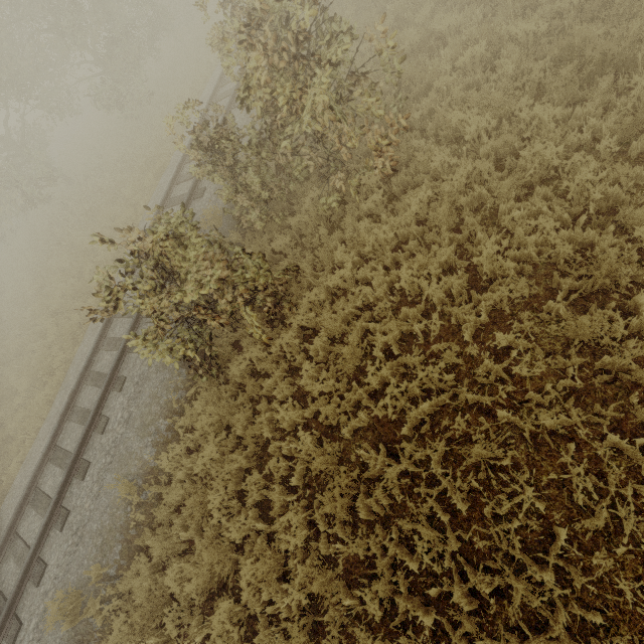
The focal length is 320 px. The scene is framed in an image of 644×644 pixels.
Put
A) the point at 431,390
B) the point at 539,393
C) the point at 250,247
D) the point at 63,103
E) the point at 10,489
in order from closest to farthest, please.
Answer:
the point at 539,393, the point at 431,390, the point at 250,247, the point at 10,489, the point at 63,103

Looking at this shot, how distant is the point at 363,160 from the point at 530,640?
27.8ft

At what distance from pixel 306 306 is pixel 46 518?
7.62 meters

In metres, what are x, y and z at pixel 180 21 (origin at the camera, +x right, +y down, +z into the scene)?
(-10.05, -21.35, 22.89)

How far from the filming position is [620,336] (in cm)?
388

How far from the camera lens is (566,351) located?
4480 millimetres

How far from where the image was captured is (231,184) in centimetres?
765

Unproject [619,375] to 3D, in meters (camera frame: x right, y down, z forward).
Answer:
(3.71, 0.67, 4.02)

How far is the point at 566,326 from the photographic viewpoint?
4.24 meters

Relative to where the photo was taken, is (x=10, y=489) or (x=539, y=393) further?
(x=10, y=489)

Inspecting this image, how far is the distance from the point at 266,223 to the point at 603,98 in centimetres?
683

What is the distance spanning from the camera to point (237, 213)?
26.5 ft

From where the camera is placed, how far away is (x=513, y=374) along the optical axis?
4680 mm

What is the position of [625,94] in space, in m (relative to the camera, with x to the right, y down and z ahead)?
(5.19, -3.90, 5.51)

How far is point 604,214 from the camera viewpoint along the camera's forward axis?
16.2 ft

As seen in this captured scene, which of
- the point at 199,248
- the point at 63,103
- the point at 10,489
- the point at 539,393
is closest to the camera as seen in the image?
the point at 539,393

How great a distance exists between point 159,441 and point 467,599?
6.46 meters

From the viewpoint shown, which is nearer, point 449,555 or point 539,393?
point 449,555

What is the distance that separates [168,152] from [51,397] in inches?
435

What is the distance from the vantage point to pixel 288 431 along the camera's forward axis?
6145 mm

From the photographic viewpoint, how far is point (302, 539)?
16.2ft

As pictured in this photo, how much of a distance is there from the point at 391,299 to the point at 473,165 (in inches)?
114

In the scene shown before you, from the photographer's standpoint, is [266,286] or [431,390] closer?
[431,390]
